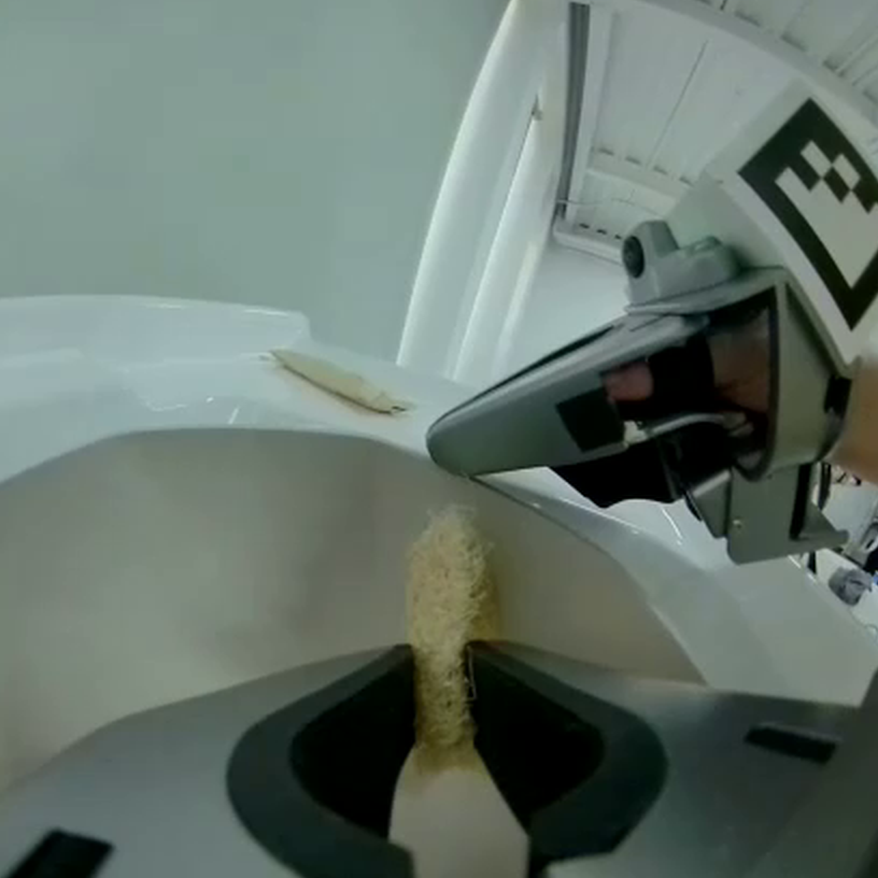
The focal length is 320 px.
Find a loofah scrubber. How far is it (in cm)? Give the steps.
Position in the image: (444, 588)
Edge pixels: (407, 636), (483, 636)
Size in pixels = 483 - 407 = 76 px
Actual size ~ 2.5 cm
Depth = focal length * actual size / size in pixels = 320 * 2.5 / 76 = 10.5 cm
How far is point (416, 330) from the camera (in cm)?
114.1
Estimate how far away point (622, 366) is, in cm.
8.6
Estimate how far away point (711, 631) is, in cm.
10.0
